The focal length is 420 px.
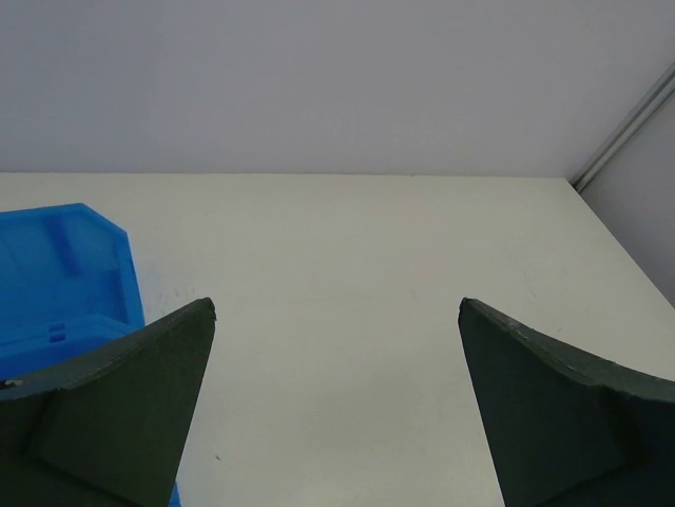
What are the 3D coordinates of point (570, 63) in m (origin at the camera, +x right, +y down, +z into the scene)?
(0.381, -0.325, 0.678)

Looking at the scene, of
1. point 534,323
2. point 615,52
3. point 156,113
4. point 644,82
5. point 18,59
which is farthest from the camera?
point 644,82

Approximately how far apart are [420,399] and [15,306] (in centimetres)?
47.5

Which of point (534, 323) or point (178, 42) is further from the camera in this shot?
point (534, 323)

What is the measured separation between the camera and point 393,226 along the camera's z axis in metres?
0.687

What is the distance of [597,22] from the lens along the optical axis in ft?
2.063

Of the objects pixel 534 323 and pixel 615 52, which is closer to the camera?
pixel 534 323

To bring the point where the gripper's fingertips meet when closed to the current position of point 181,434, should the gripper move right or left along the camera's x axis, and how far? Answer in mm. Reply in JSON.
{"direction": "left", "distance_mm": 44}

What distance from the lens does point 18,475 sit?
6.2 cm

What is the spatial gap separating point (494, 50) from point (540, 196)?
0.350 metres

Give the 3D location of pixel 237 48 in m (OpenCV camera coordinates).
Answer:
(-0.129, -0.267, 0.517)

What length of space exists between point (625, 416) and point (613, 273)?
2.728 feet

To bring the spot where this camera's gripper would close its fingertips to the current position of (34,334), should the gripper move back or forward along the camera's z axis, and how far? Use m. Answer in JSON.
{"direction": "forward", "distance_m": 0.183}

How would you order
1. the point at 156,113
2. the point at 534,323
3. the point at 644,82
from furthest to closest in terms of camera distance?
the point at 644,82, the point at 534,323, the point at 156,113

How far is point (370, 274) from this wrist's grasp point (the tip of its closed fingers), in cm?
46.3

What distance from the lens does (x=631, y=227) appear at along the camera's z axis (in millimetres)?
851

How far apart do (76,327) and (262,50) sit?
0.393 meters

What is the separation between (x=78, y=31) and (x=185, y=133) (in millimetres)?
169

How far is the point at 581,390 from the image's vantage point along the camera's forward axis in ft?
0.244

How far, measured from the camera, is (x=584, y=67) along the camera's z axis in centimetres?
69.3

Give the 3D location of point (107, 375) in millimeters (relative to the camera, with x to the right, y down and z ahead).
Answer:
(-46, 23, 82)

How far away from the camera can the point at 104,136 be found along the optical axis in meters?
0.562

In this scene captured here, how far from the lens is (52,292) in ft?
1.545

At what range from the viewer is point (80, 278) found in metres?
0.482

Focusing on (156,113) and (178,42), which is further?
(156,113)

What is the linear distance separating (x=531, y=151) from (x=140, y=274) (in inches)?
29.35

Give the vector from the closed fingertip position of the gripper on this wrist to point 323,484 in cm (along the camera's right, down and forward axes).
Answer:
(-1.6, 21.1, 27.0)
